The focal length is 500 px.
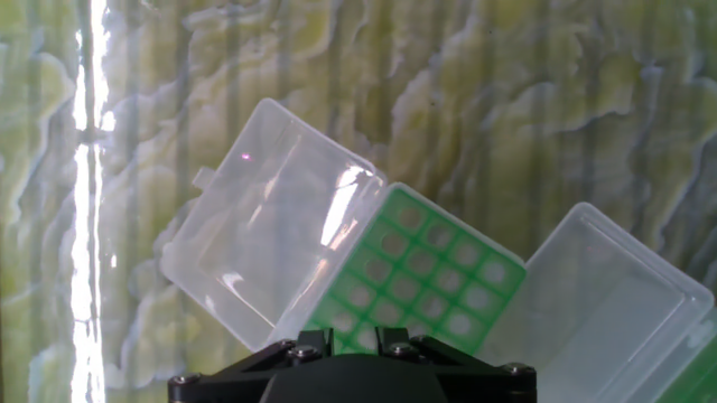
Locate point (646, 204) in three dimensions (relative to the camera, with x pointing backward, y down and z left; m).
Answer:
(-0.393, 0.006, -0.221)

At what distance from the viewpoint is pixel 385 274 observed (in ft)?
0.877

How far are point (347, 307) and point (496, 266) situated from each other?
81mm

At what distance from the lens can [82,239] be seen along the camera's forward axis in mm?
409

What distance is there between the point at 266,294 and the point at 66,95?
0.223m

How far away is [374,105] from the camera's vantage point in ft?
1.298

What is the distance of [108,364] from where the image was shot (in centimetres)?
41.4

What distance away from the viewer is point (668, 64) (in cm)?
38.7

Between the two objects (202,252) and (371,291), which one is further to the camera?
(202,252)

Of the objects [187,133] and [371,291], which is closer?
[371,291]

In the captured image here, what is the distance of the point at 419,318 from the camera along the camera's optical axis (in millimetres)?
268

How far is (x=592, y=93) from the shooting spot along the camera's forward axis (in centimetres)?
39.0

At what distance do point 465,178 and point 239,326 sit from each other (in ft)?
0.708

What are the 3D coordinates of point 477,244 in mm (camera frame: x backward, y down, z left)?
(-265, 25, -61)

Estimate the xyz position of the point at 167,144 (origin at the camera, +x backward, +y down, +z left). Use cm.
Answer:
(-40.2, -4.1, 15.4)

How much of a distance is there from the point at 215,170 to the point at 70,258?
0.454 feet

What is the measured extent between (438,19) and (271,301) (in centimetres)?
25.6

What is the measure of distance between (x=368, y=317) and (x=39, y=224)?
0.301 m

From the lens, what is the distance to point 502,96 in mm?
392

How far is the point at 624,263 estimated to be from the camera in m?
0.393
